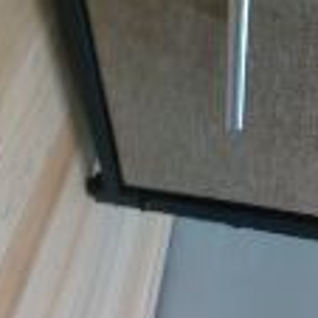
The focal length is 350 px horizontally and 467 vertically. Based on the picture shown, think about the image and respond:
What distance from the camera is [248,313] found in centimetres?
64.5

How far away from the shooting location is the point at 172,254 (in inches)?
28.38

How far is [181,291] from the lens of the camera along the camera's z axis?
68.1 centimetres

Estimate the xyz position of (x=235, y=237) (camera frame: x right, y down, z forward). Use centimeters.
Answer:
(15.7, 12.2, 71.8)

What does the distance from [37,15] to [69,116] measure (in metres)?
0.07

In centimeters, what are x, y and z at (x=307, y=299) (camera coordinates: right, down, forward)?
(27.4, 19.4, 64.2)

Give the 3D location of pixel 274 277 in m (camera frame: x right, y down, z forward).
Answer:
(0.221, 0.170, 0.668)

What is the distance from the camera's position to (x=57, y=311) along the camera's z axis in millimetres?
313

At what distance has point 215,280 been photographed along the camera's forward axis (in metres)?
0.68

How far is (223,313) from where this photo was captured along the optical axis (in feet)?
2.14

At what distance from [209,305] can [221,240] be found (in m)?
0.10

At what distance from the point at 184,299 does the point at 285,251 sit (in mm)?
212

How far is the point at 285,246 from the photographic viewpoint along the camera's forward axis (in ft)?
2.27

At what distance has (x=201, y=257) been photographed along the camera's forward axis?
708 millimetres

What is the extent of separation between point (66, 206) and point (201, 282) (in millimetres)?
433

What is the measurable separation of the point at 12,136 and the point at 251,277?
54.9cm

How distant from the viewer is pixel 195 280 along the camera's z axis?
0.69 m
